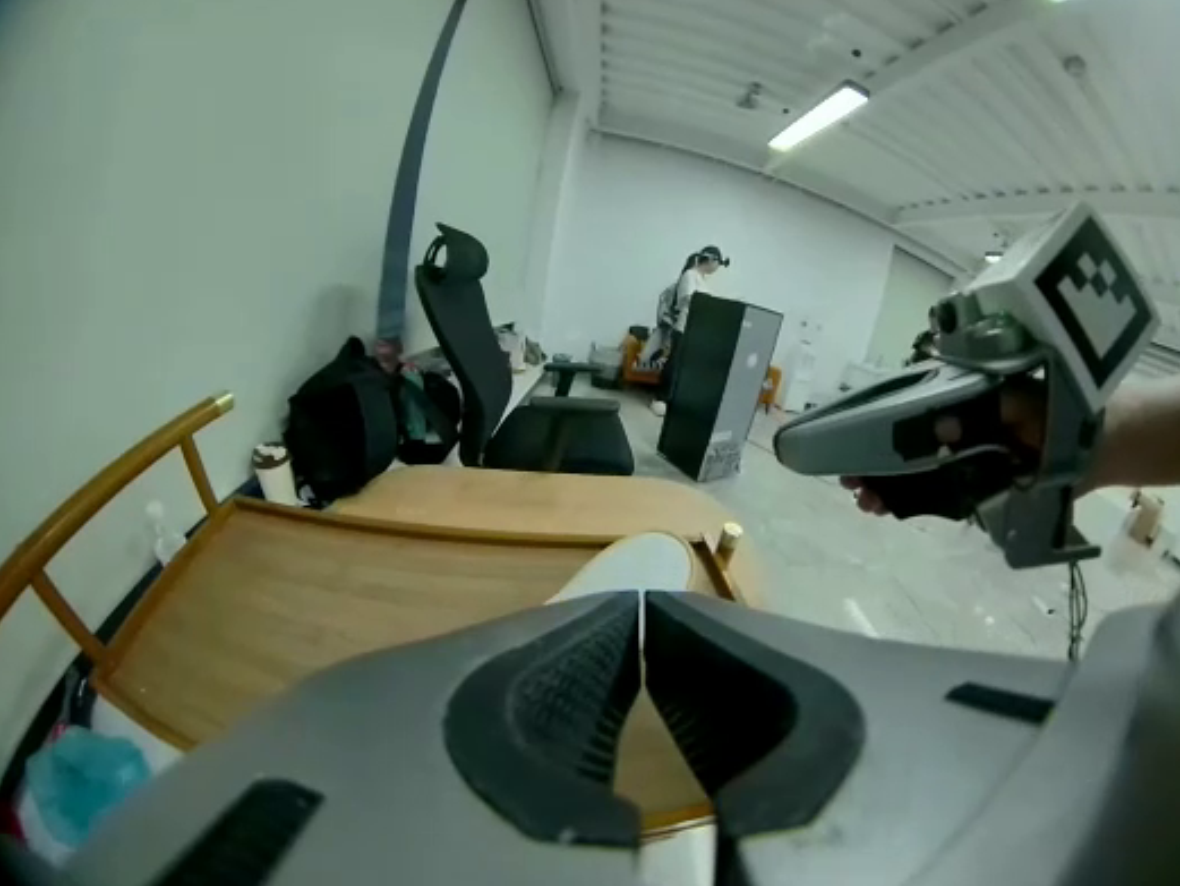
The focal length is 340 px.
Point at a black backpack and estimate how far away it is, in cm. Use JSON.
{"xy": [349, 429], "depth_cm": 67.7}
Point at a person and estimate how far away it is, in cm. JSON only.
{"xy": [700, 279], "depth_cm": 289.3}
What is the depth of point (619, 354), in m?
3.491
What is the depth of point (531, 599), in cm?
32.2
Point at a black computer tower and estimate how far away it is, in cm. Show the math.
Location: (712, 393)
Opposite edges: (672, 377), (757, 402)
Apparent size = √((757 − 672)² + (402 − 377)²) = 89 px
Physical size ≈ 53.6 cm
Distance = focal length × physical size / apparent size = 340 × 53.6 / 89 = 204.8 cm
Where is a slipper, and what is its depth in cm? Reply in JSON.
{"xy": [644, 565], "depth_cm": 36.1}
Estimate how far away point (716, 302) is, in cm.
180.6
